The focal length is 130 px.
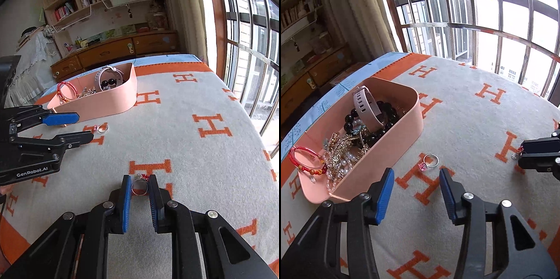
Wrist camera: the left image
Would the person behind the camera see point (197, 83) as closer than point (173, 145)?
No

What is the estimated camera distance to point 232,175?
0.113 meters

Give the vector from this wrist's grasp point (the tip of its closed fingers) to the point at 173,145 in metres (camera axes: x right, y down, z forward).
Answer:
(0.040, -0.037, 0.027)

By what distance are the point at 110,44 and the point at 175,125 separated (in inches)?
41.04

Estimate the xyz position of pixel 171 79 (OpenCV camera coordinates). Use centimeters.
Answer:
(6.8, -13.1, 26.2)

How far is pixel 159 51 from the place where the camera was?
877 mm

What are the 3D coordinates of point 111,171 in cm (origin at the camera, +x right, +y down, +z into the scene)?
(-3.2, 3.7, 14.8)

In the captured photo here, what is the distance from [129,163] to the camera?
150 millimetres

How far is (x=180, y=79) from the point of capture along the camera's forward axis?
0.256 m

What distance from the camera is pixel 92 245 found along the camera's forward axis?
41 millimetres

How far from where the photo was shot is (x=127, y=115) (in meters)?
0.208

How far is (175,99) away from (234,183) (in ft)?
0.526

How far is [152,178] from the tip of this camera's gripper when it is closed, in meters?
0.022

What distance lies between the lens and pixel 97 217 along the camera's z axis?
2.42 inches

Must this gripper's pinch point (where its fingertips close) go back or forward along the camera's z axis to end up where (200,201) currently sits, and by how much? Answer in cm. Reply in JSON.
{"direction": "back", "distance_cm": 2.1}

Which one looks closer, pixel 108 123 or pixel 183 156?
pixel 183 156

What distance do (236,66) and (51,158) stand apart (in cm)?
86.1

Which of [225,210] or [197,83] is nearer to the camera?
[225,210]

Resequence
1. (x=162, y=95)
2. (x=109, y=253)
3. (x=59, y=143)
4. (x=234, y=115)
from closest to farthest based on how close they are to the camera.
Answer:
(x=109, y=253) < (x=59, y=143) < (x=234, y=115) < (x=162, y=95)

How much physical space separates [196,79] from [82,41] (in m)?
1.549

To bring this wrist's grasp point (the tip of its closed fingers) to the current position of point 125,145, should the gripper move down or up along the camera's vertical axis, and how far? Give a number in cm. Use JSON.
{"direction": "up", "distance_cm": 3.6}

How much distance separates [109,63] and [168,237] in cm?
120.9

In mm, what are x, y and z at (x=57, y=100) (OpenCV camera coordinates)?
(-182, -90, 243)

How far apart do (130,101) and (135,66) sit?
226mm

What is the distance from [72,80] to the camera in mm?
283

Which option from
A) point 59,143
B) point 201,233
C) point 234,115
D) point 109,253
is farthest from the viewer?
point 234,115

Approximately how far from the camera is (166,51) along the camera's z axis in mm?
869
